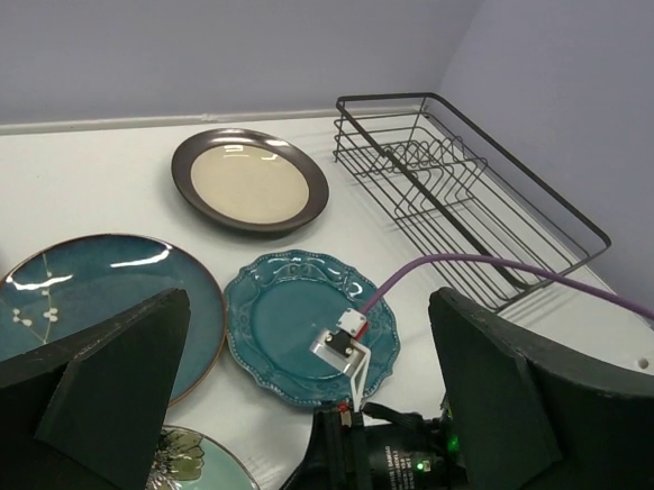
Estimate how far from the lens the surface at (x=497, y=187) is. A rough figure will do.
I'd say 87 cm.

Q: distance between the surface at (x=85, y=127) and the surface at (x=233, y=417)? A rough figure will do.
Just about 49 cm.

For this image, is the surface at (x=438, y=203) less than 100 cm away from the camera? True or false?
True.

